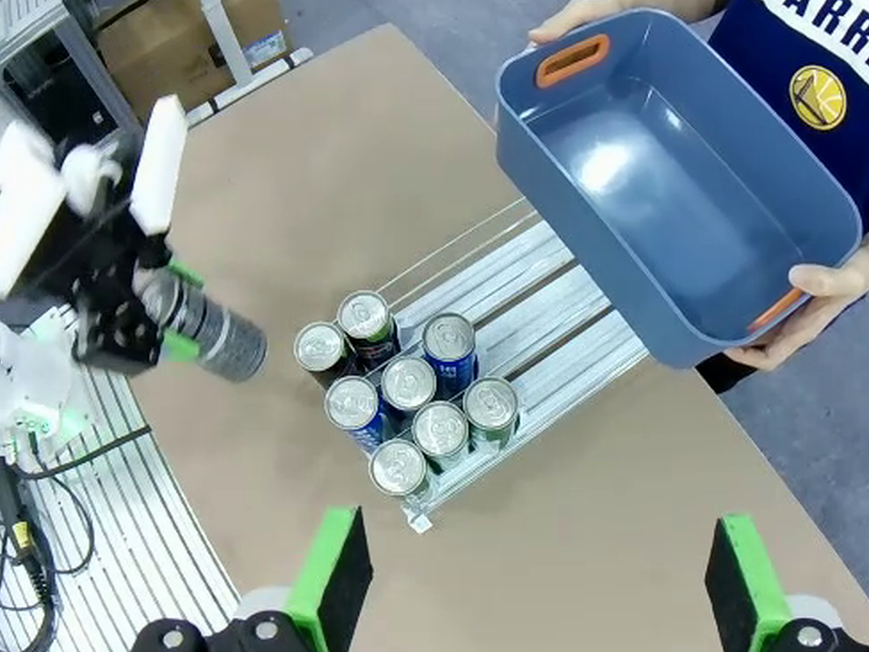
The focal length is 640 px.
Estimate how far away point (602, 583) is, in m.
0.678
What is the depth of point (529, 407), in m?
0.734
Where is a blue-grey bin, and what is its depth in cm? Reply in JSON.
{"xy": [674, 182], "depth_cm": 56.5}
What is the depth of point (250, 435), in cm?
71.1
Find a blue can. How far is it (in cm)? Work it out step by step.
Position in the image: (447, 337)
Endpoints: (425, 357), (475, 354)
Apparent size = √((475 - 425)² + (357 - 354)²) = 50 px
Physical size ≈ 4.8 cm
Distance = focal length × physical size / apparent size = 640 × 4.8 / 50 = 61.4 cm
